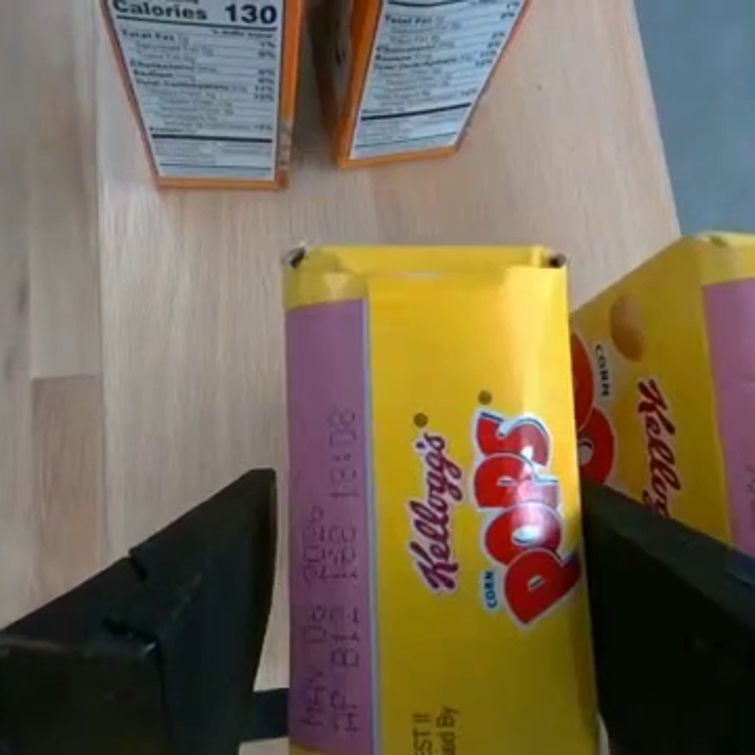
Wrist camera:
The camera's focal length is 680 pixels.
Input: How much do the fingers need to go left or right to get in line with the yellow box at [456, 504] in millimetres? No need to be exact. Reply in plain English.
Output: My estimate is 2 mm to the right.
